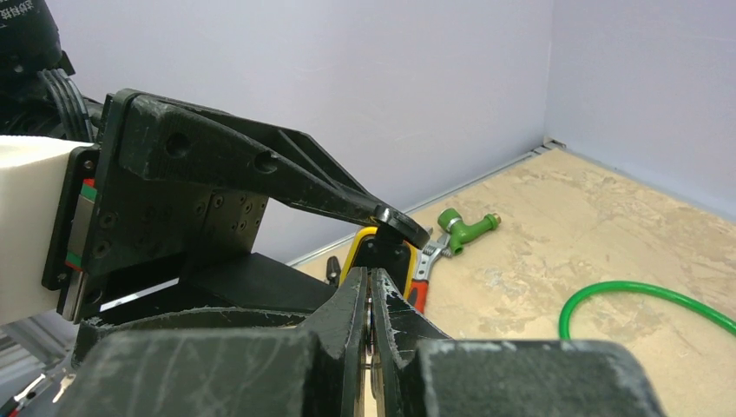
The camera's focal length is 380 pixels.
d(point [441, 308], point [259, 247]) (m) = 0.357
estimated depth of point [441, 308] (m) = 0.535
lens-to-point [259, 247] distance (m) = 0.701
distance point [621, 43] to point [627, 68] (m) = 0.042
point [627, 68] z distance from camera (m) = 0.640
